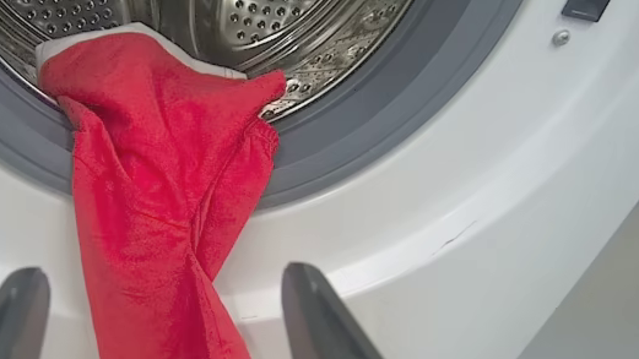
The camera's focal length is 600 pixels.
Prompt: depth of the surface at 125,297
A: 15.9 cm
B: 31.7 cm
Response: B

Prompt: What is the distance between the camera and the surface at 119,14?
A: 598.3 cm
B: 279.7 cm
C: 61.1 cm
D: 130.7 cm
Response: C

Prompt: Can you estimate how far the surface at 125,297 is from the red garment at 164,224?
A: 2.3 cm
B: 6.9 cm
C: 3.3 cm
D: 4.8 cm
Response: D

Prompt: What's the range from the camera to the red garment at 164,224?
A: 59.3 cm
B: 112.6 cm
C: 16.4 cm
D: 31.2 cm
Response: D

Prompt: Is the surface at 383,306 in excess of 20 cm from the lens?
A: Yes
B: No
Response: A

Prompt: Given the surface at 568,59 and the surface at 160,18, return the one farther from the camera.
A: the surface at 568,59
B: the surface at 160,18
Response: B

Prompt: Give an estimate of the distance between the surface at 568,59 and the surface at 383,306.
A: 36.5 cm
B: 18.0 cm
C: 8.8 cm
Response: B

